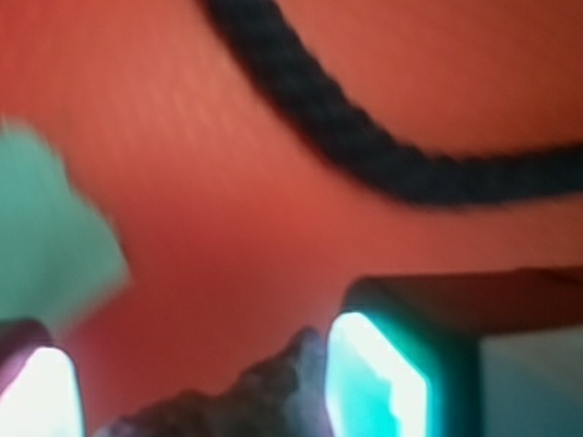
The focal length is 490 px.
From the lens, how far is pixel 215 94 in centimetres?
14.5

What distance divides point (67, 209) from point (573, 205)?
6.50 inches

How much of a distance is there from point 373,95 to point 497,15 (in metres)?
0.049

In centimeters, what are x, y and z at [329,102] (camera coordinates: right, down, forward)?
(1.1, -3.2, 13.8)

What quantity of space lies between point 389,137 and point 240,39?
0.051 m

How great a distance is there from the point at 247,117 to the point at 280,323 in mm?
66

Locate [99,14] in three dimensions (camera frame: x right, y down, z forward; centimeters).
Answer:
(-5.6, -6.1, 13.4)

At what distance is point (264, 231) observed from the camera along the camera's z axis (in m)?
0.155

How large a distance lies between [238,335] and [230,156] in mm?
57

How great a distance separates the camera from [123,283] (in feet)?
0.485

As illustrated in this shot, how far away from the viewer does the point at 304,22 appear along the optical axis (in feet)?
0.486

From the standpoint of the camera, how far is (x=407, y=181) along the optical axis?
14.8 centimetres

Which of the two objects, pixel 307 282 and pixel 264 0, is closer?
pixel 264 0

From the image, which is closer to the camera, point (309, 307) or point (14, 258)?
point (14, 258)

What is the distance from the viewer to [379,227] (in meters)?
0.163

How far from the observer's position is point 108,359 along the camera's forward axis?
0.494ft

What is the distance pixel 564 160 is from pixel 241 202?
100mm

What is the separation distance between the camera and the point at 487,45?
162mm

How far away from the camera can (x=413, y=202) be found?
15.3 centimetres

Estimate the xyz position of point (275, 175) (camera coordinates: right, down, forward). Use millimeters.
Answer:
(-4, -13, 153)
